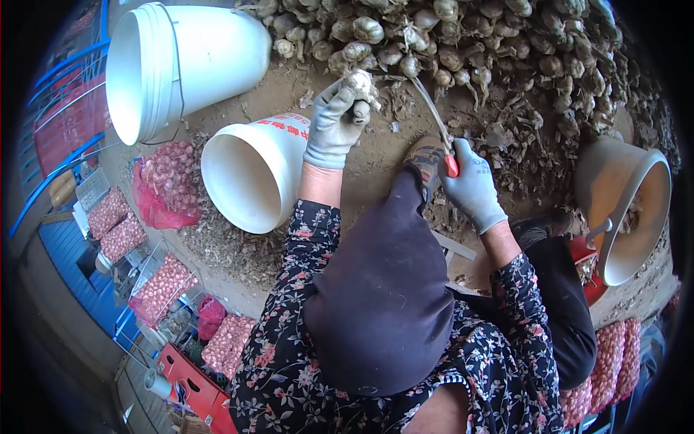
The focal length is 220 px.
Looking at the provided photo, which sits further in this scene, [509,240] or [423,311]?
[509,240]

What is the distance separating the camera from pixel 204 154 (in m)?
0.408

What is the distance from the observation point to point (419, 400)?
4.70 inches

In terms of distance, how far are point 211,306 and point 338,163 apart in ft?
7.386

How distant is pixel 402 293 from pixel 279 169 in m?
0.327

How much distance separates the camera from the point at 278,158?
38.1 centimetres

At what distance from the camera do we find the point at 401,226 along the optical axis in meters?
0.222

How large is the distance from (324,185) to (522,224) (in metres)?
0.532

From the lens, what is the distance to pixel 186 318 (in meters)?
3.164

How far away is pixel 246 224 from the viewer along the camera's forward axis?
0.516 metres

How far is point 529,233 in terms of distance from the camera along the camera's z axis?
429 mm

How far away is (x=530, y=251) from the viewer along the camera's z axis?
1.426 feet

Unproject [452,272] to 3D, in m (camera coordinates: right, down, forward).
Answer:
(0.351, 0.160, 0.679)

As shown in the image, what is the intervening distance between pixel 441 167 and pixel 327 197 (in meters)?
0.182

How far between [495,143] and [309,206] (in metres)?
0.421

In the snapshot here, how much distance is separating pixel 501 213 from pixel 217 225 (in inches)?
41.40

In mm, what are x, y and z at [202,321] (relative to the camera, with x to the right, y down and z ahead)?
(-1634, 1088, 1928)

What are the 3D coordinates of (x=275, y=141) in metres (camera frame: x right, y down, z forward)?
(-0.138, -0.159, 0.390)

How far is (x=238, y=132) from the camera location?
358 mm

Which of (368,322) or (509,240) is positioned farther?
(509,240)
